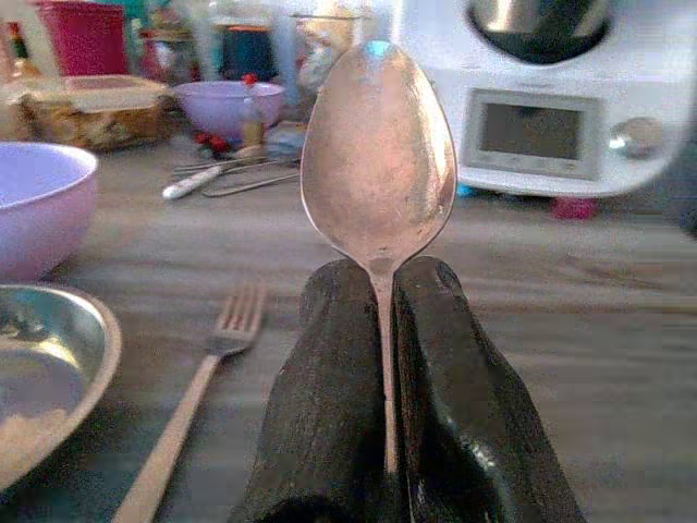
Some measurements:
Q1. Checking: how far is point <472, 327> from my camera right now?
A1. Looks like 7.0 cm.

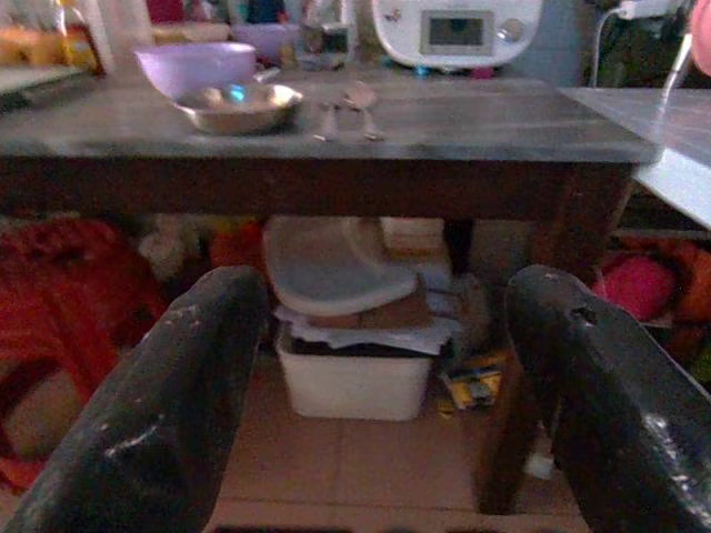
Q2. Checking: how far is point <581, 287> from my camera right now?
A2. Looks like 8.7 cm.

